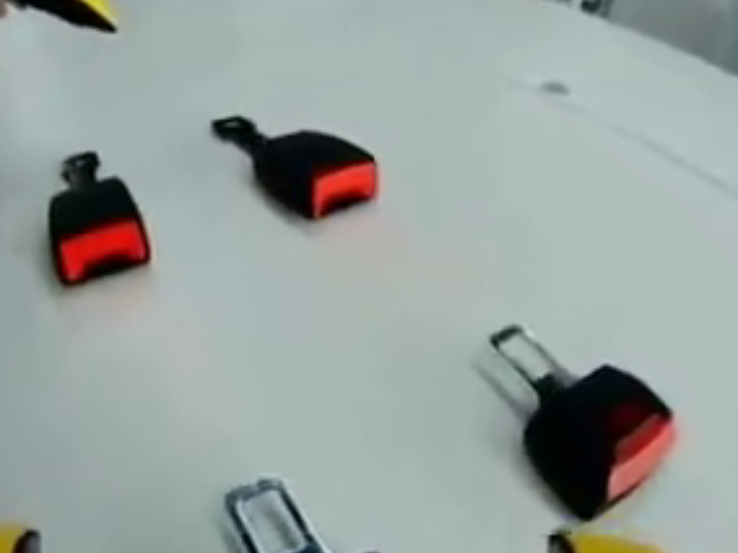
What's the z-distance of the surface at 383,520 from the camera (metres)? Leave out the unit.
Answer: 0.174
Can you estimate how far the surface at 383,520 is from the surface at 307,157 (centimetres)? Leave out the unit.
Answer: 20.4
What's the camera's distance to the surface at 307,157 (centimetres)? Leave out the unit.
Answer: 30.6
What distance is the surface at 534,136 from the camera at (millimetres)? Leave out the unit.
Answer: 435
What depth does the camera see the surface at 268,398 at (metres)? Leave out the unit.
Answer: 0.209
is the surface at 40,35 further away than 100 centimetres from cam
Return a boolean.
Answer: False
